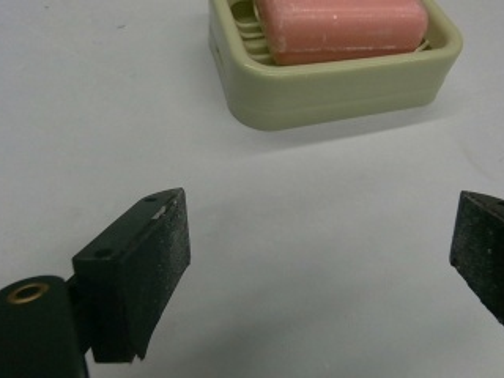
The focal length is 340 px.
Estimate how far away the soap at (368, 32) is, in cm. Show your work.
Actual size ~ 7.8 cm
Endpoints: (263, 32), (426, 32)
Apparent size = 426 - 263 = 163 px
Depth = focal length * actual size / apparent size = 340 * 7.8 / 163 = 16.3 cm
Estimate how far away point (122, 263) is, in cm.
6.3
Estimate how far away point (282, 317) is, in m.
0.128
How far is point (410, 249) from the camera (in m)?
0.149
